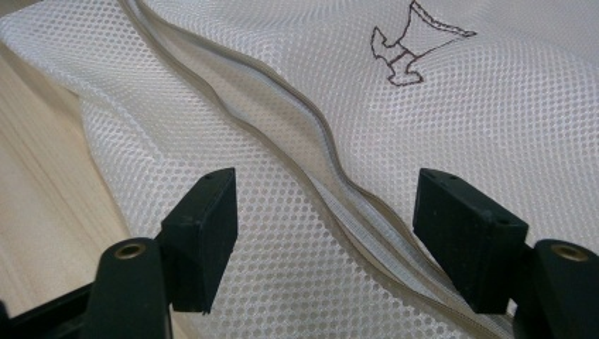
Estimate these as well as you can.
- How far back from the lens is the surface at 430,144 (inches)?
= 7
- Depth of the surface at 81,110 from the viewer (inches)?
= 6
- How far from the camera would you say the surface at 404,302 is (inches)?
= 5
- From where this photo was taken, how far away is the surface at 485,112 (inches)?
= 7
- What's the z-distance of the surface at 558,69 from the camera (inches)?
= 7
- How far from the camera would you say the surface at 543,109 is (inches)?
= 7
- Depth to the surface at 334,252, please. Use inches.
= 5
